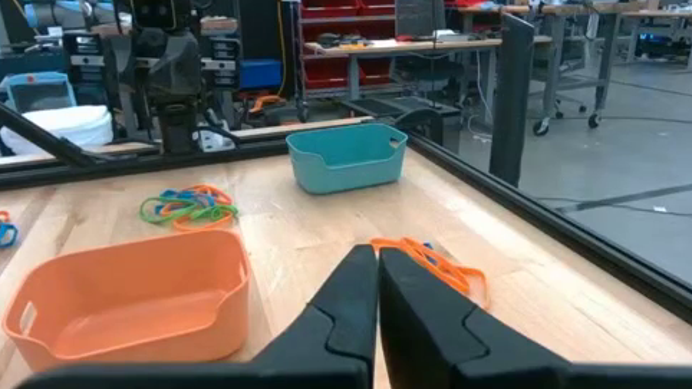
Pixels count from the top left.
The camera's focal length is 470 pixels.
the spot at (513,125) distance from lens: 201 cm
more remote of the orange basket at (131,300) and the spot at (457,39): the spot at (457,39)
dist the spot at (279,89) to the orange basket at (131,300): 349 cm
